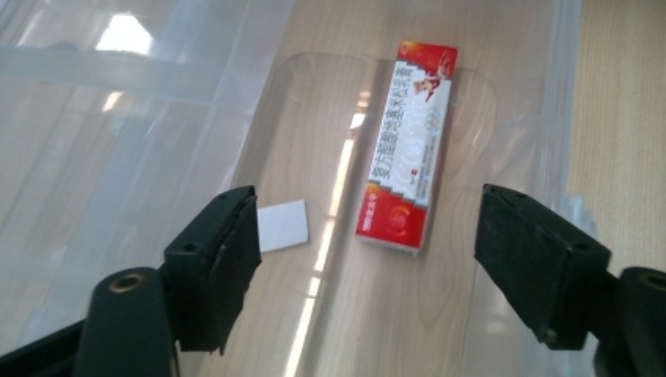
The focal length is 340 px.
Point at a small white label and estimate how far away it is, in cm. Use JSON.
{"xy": [281, 226], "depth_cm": 23.8}
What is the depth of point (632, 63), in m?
0.235
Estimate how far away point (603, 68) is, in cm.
23.7
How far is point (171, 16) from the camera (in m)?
0.323
